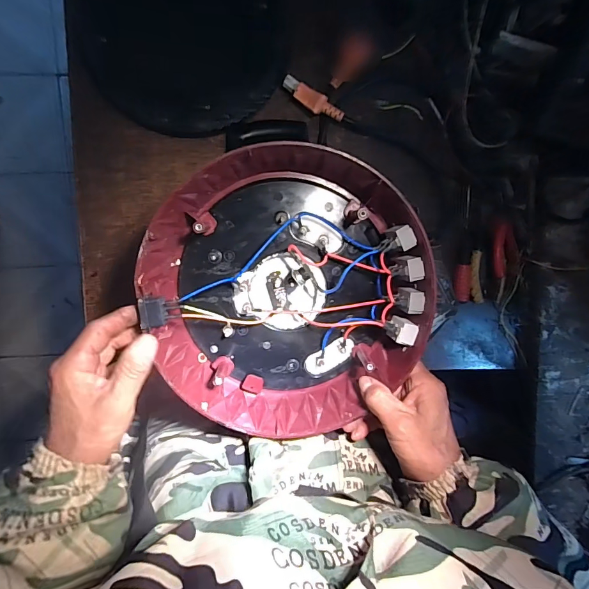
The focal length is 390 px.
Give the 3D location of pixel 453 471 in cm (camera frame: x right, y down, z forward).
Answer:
(13.5, 15.0, 33.1)

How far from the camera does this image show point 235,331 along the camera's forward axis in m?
0.40

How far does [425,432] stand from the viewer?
340mm

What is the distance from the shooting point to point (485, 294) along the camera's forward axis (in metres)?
0.58

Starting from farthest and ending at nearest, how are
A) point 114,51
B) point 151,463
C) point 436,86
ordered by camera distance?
point 436,86
point 114,51
point 151,463

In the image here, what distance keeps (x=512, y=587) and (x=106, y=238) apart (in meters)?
0.54

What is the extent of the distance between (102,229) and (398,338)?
40.2cm

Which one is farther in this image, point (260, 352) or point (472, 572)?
point (260, 352)

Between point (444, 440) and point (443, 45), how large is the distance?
50.0 cm

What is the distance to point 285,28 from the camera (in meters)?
0.51

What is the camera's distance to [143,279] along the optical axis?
34.7 centimetres

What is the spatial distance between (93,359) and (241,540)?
19.1 centimetres

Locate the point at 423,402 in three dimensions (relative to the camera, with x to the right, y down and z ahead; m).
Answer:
(0.117, 0.098, 0.354)

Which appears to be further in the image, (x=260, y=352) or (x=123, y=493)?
(x=260, y=352)

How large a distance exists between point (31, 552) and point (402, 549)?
256 mm

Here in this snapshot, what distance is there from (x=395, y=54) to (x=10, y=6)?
1287mm

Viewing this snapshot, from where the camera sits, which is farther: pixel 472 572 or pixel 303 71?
pixel 303 71

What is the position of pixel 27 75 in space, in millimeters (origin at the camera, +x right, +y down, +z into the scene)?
(-820, -672, 1199)

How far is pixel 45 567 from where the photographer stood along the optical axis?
27.8cm

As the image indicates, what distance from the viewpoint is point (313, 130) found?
0.53 metres

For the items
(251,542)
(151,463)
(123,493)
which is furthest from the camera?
(151,463)

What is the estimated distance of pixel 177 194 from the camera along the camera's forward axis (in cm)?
33.0

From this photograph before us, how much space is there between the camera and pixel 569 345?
57.8 cm
